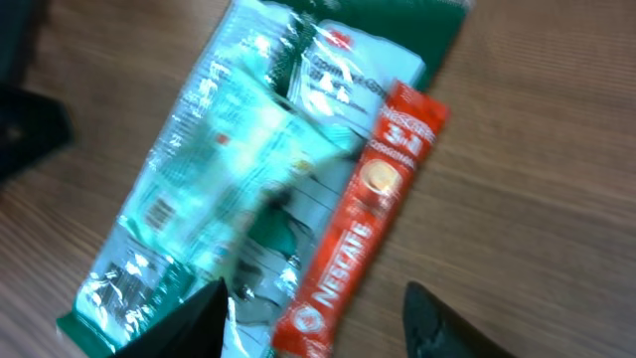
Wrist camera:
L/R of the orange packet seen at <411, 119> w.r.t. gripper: right
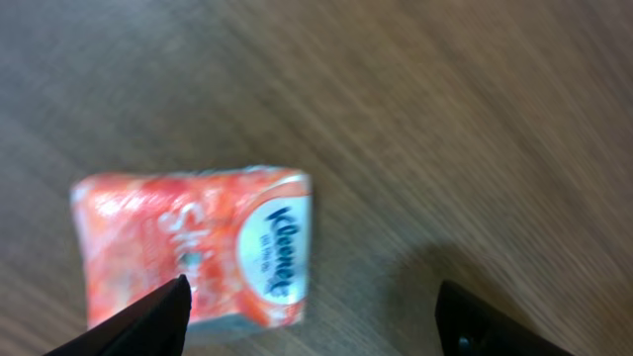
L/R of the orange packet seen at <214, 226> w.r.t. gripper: left
